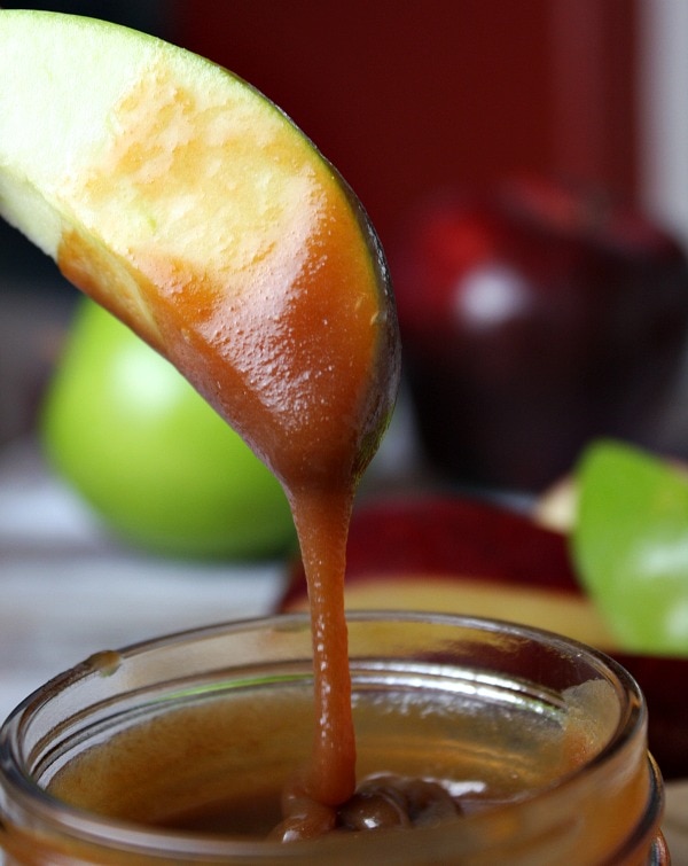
Distance of the pool of caramel in jar at <273, 740> from the lens?

233 mm

Distance of the whole green apple at <155, 451> from the lens?

441 mm

Distance of the surface at <368, 622> from the lens?

237 mm

Distance of the surface at <679, 326> from the lens?

512 mm

Distance of the surface at <72, 536> from the lens?

480 mm

